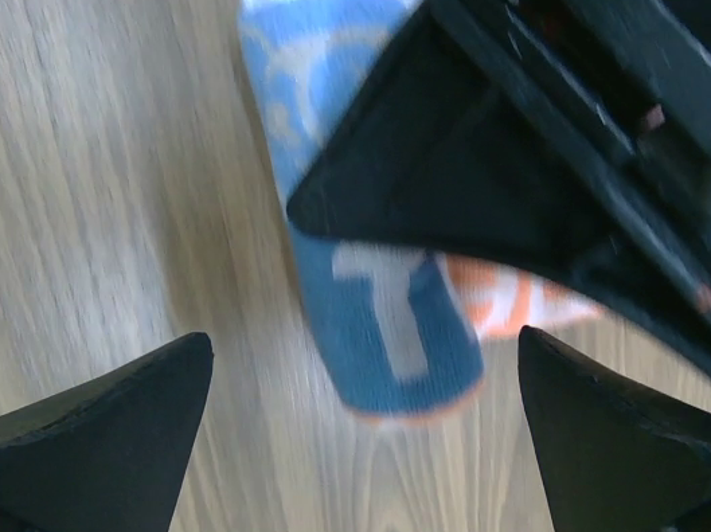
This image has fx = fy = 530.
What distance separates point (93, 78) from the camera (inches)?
~6.6 in.
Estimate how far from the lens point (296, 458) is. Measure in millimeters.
~211 mm.
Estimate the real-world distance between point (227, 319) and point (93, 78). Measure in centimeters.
~8.8 cm.
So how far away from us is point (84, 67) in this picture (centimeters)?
~16.6 cm.
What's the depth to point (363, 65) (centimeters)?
~14.3 cm.
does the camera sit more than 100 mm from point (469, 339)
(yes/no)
Yes.
